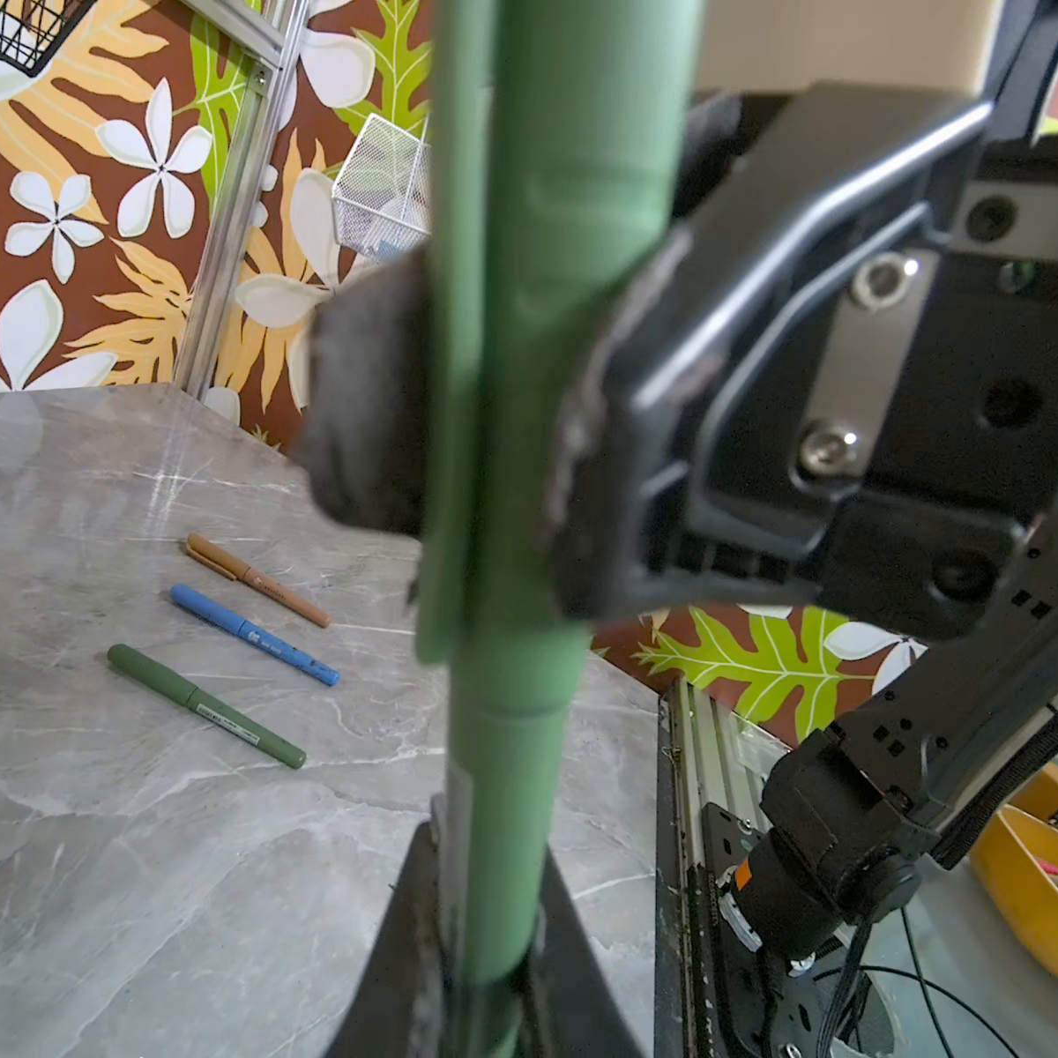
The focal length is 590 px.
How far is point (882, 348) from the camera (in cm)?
8.0
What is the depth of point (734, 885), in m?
0.422
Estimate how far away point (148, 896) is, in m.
0.278
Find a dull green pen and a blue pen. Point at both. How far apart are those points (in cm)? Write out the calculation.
Dull green pen: at (133, 663), depth ≈ 37.1 cm
Blue pen: at (186, 597), depth ≈ 44.0 cm
Offset in the image plane ≈ 3.1 cm
Depth offset = 44.0 - 37.1 = 6.9 cm
Total distance = √(offset in the image plane² + depth offset²) = √(3.1² + 6.9²) = 7.6 cm
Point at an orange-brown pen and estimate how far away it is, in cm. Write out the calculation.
Pixel: (197, 545)
Edge pixels: (186, 540), (328, 624)
Size in the image = √((328 - 186)² + (624 - 540)²) = 165 px
Real size ≈ 13.6 cm
Distance from the camera = focal length · real size / size in the image = 590 · 13.6 / 165 = 48.6 cm
